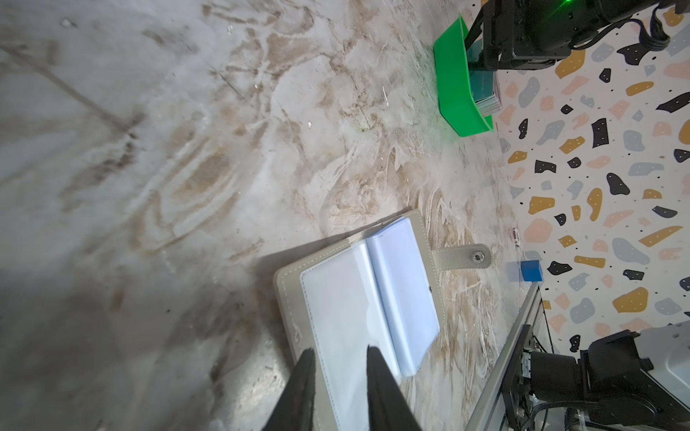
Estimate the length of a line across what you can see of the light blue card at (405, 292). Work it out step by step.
Real span ~ 9.5 cm
Endpoints: (387, 226), (423, 358)
Span in the image = sqrt((423 - 387)**2 + (358 - 226)**2) = 137 px
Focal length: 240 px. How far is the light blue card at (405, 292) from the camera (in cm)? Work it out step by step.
Depth = focal length * real span / span in the image = 240 * 9.5 / 137 = 16.6 cm
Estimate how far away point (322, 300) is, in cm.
12.7
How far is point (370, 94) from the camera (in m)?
0.210
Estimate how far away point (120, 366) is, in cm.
7.9
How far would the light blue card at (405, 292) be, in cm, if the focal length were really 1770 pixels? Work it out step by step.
Depth = focal length * real span / span in the image = 1770 * 9.5 / 137 = 122.7 cm
